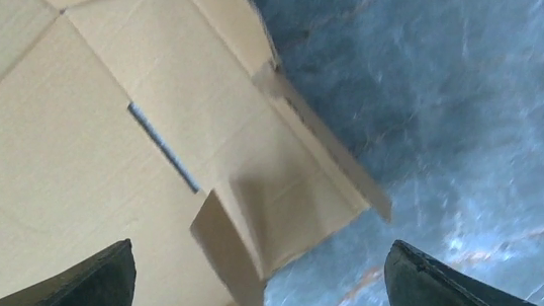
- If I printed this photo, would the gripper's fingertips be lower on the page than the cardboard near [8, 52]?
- Yes.
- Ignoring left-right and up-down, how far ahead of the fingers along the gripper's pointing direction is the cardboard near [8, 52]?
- Estimated 14.2 cm.
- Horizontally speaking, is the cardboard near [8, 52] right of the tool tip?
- No
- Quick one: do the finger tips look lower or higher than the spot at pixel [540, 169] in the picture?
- In the picture, the finger tips appear lower than the spot at pixel [540, 169].
